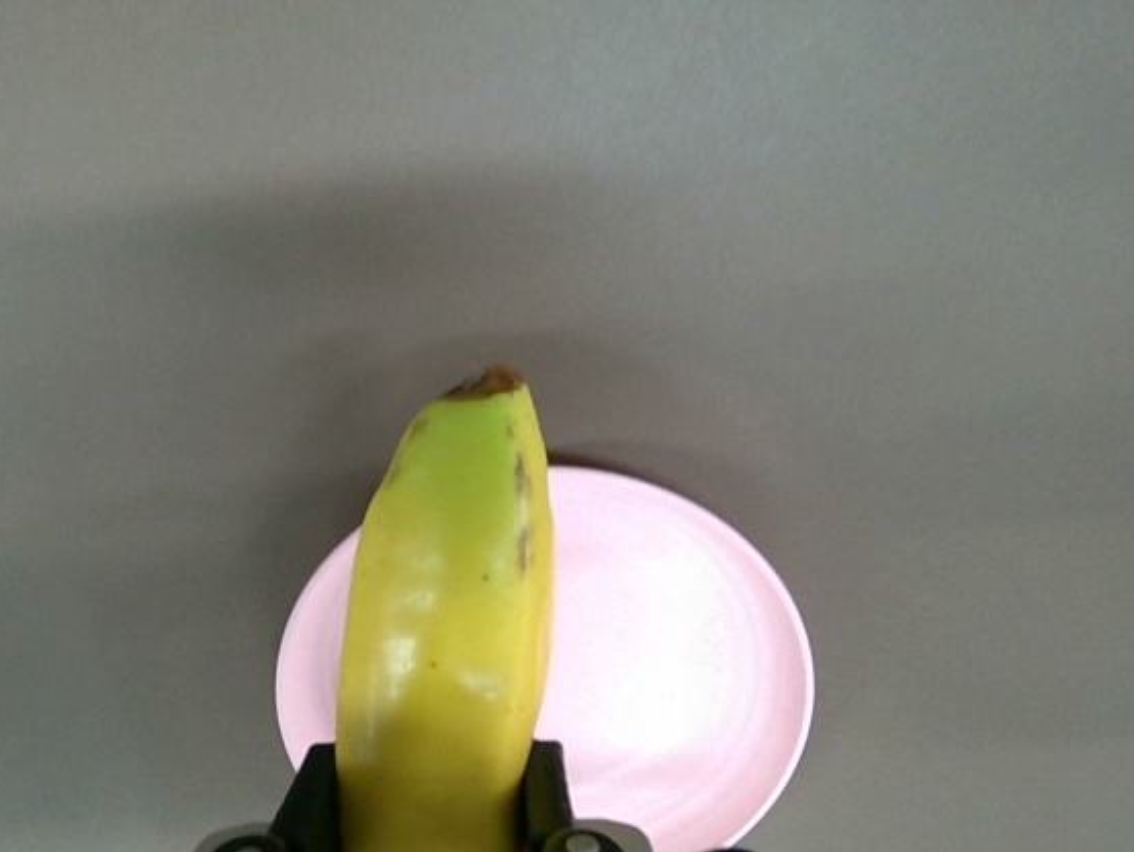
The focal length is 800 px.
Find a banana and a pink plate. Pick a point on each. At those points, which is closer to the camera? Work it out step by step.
Banana: pixel (441, 656), depth ≈ 13.5 cm
Pink plate: pixel (686, 664), depth ≈ 29.7 cm
Compare the depths: 13.5 < 29.7
Closer: banana
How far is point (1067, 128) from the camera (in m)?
0.23
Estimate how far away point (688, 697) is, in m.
0.30
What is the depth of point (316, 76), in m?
0.23
